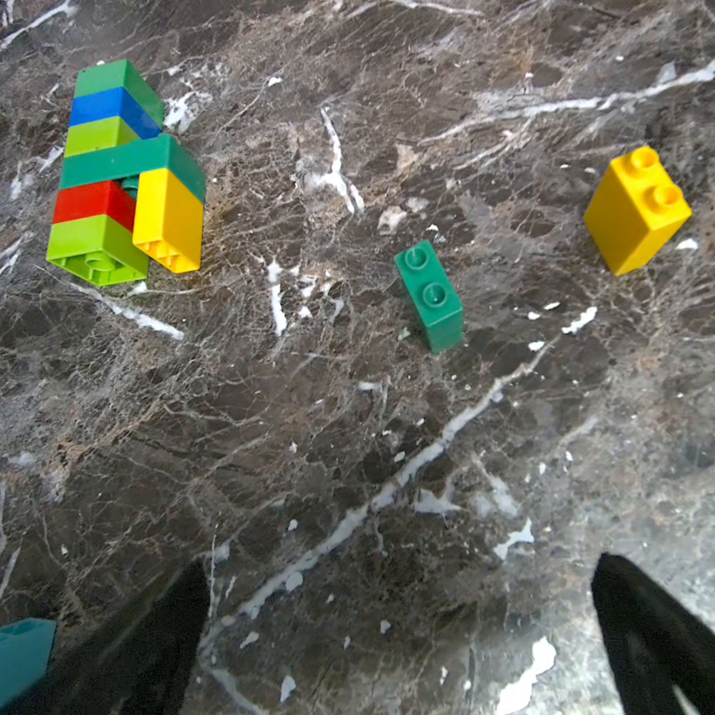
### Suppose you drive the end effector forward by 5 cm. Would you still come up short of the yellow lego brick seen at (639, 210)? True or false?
True.

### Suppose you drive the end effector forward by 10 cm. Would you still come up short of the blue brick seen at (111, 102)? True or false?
True.

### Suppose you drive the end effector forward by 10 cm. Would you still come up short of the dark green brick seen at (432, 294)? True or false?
False.

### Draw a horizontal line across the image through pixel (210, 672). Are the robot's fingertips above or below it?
Above.

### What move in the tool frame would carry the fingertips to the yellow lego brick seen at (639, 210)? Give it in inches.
3.6 in right; 2.5 in up; 3.7 in forward.

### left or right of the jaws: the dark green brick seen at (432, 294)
Right.

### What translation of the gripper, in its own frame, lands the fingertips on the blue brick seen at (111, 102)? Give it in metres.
0.154 m left; 0.101 m up; 0.190 m forward.

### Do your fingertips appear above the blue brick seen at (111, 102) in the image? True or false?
False.

